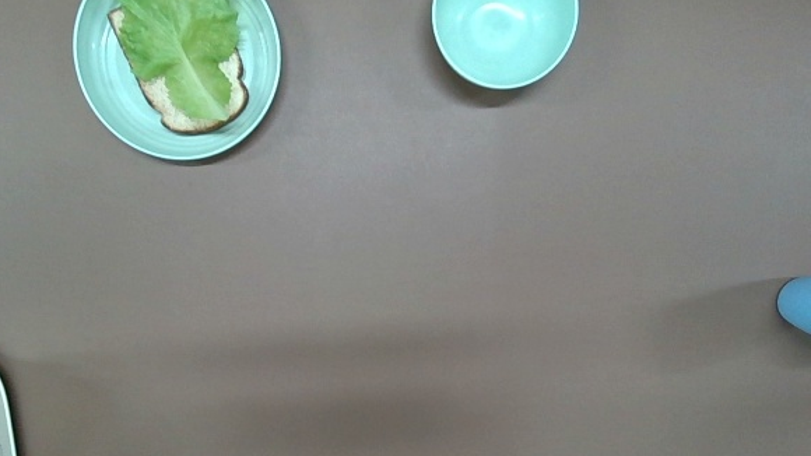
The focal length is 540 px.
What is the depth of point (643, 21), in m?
0.548
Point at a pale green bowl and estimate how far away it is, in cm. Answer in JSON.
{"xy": [505, 7], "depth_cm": 53.4}
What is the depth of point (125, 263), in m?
0.578
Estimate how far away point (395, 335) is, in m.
0.595
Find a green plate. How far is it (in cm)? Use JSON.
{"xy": [116, 100], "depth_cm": 54.1}
